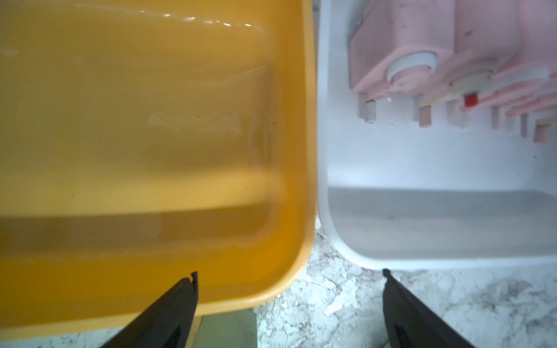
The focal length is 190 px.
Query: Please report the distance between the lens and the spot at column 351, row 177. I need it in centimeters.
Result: 21.1 cm
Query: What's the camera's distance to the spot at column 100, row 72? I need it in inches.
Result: 6.8 in
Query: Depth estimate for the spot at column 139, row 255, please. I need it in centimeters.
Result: 17.8 cm
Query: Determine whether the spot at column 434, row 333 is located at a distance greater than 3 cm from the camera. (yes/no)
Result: Yes
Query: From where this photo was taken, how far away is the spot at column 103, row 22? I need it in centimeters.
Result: 17.4 cm
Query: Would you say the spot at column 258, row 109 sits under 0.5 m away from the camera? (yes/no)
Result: Yes
